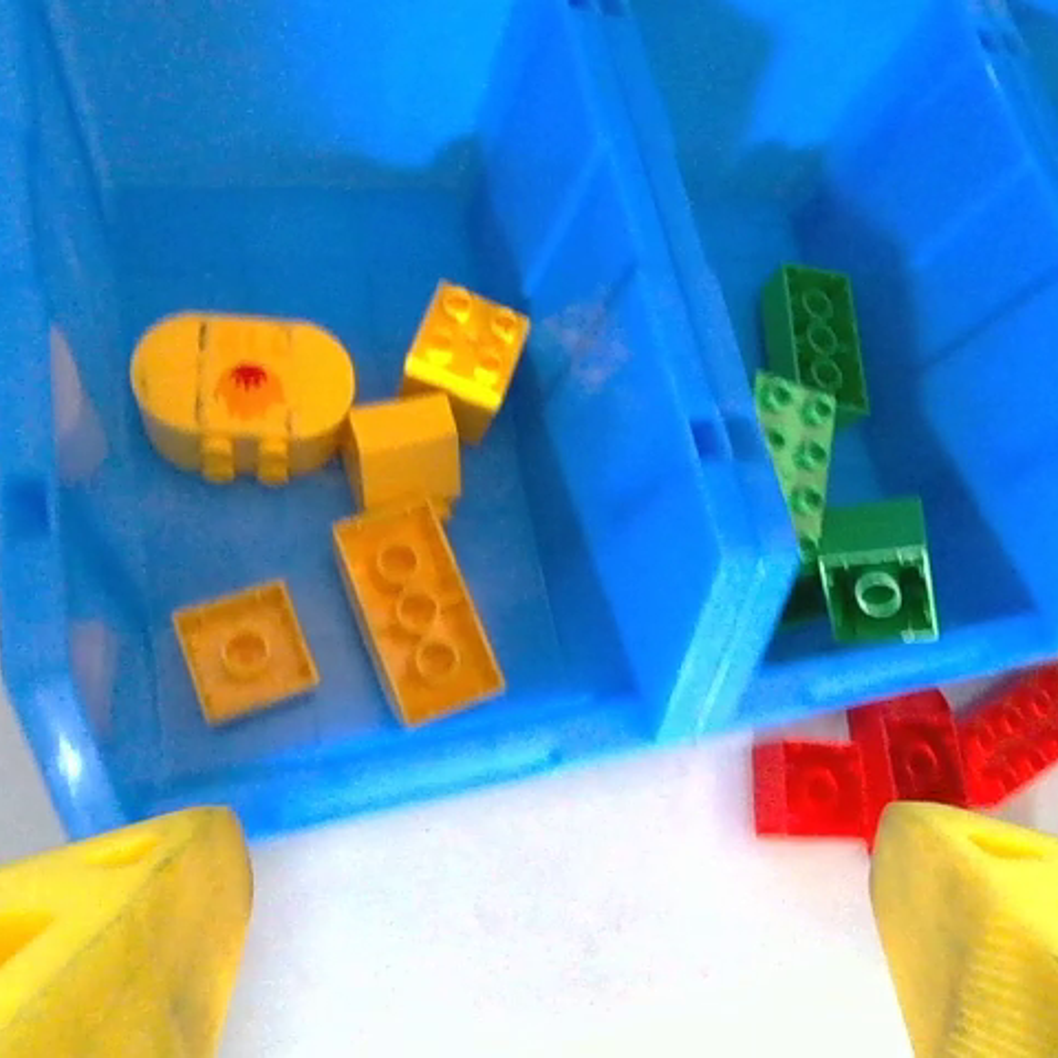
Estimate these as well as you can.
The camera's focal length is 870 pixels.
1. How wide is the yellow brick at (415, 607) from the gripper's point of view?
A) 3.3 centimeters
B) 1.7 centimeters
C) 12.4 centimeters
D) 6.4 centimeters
A
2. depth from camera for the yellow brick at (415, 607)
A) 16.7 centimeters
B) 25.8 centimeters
B
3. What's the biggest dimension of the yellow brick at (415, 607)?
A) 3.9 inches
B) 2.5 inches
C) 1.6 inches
B
